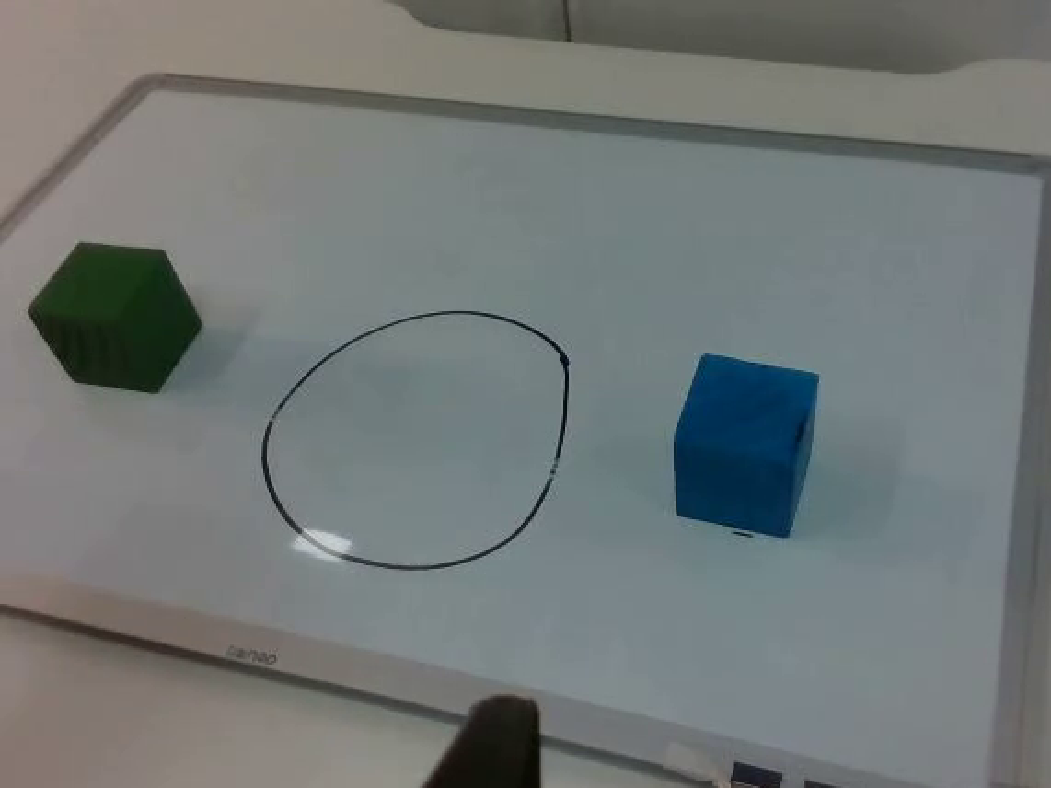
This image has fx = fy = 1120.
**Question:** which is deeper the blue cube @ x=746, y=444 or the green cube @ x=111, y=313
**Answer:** The green cube, by depth.

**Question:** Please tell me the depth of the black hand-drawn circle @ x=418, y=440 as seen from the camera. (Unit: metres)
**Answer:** I'd say 0.508 m.

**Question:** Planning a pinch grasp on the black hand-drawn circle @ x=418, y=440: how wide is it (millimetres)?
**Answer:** Looks like 139 mm.

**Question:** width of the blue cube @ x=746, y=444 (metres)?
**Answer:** That'd be about 0.053 m.

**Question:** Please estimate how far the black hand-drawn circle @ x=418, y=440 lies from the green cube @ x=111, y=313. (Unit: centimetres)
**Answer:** My estimate is 15.0 cm.

